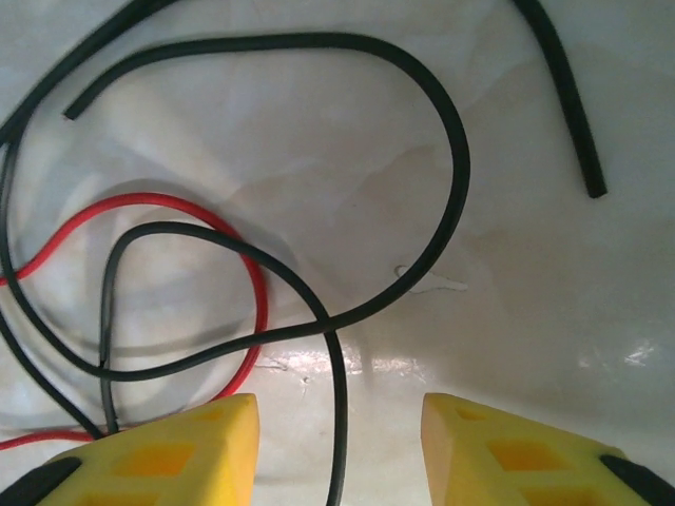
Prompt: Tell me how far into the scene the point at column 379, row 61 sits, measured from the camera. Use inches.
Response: Approximately 3.5 inches.

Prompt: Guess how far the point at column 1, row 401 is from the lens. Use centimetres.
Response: Approximately 16.2 centimetres.

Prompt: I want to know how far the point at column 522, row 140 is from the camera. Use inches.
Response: The camera is 3.3 inches from the point at column 522, row 140.

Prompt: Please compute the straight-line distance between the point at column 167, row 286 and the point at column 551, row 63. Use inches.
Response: That's roughly 4.4 inches.

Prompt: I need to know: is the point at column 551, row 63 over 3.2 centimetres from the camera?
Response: yes

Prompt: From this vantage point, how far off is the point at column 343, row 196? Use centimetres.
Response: That's 9.9 centimetres.

